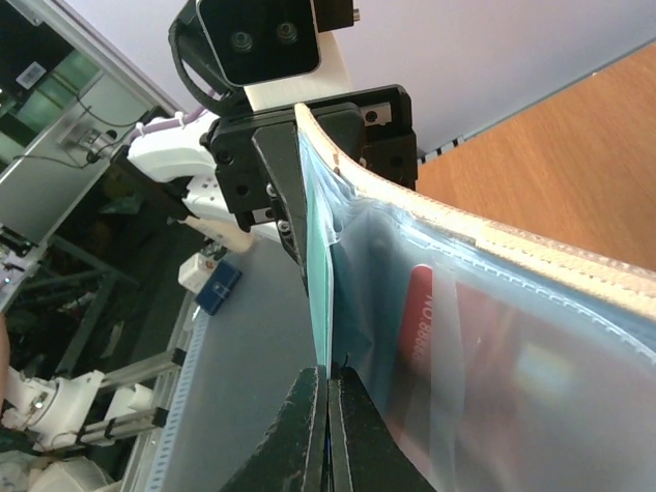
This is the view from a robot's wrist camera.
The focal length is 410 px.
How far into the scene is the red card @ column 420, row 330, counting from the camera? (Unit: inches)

3.7 inches from the camera.

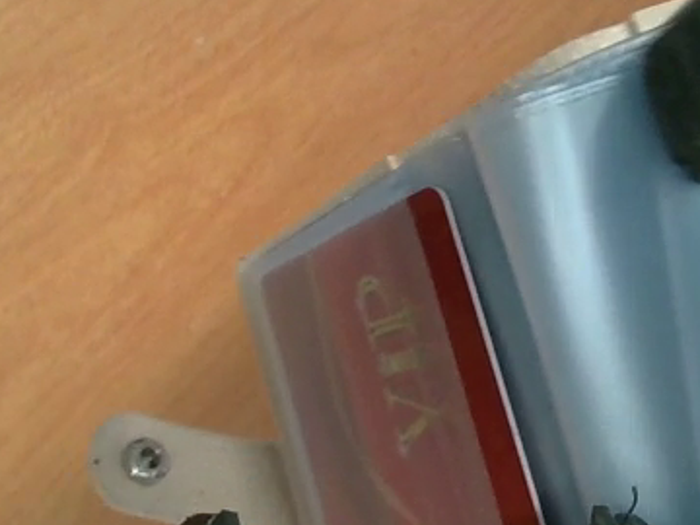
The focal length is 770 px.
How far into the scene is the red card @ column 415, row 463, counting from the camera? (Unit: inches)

4.8 inches from the camera.

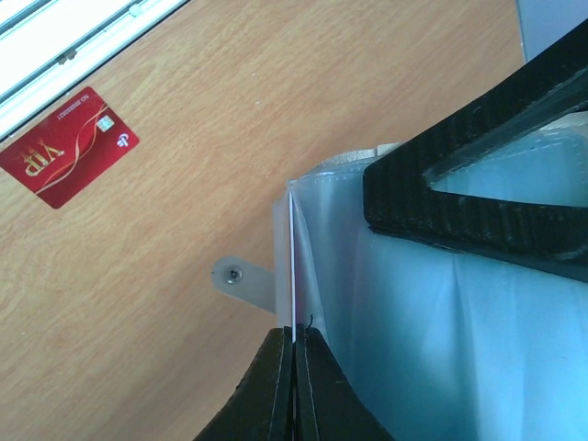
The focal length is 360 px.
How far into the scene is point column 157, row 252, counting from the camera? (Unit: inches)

13.1 inches from the camera.

